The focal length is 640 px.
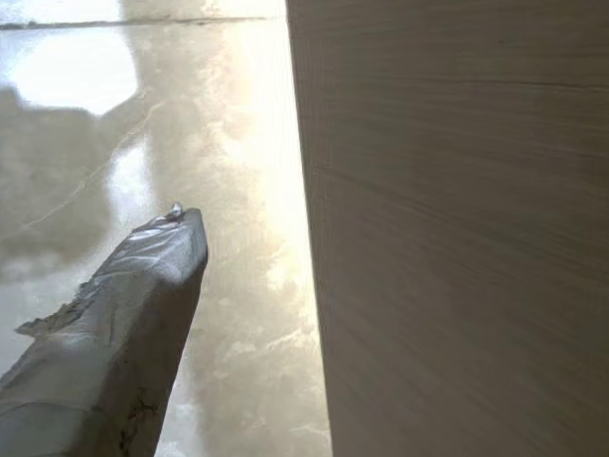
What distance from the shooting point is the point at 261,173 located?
0.665 m

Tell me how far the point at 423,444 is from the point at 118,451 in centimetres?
27.6

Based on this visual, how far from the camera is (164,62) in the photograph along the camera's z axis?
2.002ft

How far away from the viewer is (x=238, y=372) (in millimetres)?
704

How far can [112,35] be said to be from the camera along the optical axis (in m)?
0.591

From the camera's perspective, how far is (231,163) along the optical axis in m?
0.651

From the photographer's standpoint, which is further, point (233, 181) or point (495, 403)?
point (233, 181)

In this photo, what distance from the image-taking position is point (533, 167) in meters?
0.212

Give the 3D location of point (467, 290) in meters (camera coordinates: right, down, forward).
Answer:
(0.069, 0.026, 0.265)

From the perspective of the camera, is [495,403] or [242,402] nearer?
[495,403]

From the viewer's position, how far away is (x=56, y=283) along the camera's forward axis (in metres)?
0.617

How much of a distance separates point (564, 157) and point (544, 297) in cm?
5.1

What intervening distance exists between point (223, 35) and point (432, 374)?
425 mm

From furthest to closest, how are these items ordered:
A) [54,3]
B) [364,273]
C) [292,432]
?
[292,432], [54,3], [364,273]

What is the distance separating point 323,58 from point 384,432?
8.72 inches

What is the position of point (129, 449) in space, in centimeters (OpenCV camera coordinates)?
(-2.3, 2.9, 8.7)

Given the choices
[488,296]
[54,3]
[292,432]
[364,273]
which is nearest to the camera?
[488,296]

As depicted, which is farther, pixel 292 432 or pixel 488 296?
pixel 292 432

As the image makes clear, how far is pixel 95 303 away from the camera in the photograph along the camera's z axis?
9.6 cm

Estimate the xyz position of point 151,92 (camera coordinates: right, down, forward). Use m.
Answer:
(-0.134, -0.121, 0.612)

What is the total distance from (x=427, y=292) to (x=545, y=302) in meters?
0.085

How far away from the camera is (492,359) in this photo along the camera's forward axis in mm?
255

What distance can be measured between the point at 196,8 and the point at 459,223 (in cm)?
42.9
